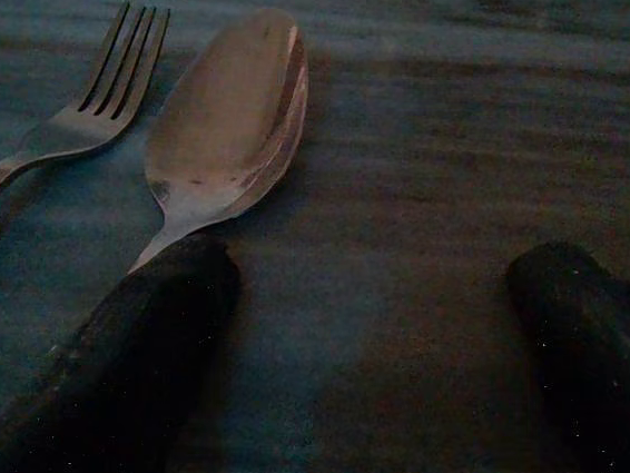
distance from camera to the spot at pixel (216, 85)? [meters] roughly 0.126 m
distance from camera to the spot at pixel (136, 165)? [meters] roughly 0.120 m
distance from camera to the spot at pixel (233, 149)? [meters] roughly 0.116 m
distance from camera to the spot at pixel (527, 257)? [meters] roughly 0.092 m
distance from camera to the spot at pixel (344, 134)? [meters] roughly 0.130 m
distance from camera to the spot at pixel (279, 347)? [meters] roughly 0.094 m
